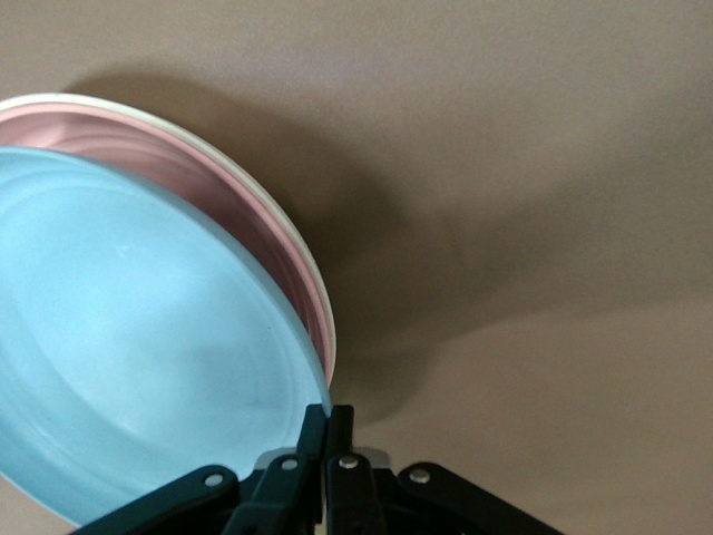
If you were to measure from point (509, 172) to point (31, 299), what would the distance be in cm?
20.4

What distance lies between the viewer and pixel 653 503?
22.2cm

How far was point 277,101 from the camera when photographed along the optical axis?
16.3 centimetres

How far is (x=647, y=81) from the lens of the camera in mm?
136

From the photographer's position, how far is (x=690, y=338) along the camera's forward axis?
174mm

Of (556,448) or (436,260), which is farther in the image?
(556,448)

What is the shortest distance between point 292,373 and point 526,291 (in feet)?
0.334

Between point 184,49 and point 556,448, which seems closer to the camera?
point 184,49

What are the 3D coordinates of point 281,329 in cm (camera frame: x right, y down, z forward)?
(-2.9, 2.3, 16.2)

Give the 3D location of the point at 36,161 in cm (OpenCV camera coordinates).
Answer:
(-10.8, -3.6, 14.2)

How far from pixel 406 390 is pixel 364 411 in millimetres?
29

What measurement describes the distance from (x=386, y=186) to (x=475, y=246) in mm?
43

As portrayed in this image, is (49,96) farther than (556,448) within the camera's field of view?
No

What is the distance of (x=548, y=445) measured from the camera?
0.713 feet

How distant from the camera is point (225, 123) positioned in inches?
6.73

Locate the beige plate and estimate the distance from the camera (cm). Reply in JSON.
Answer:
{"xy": [292, 239], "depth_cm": 16.6}

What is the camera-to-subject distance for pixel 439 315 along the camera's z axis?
0.193m

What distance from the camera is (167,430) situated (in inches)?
8.01
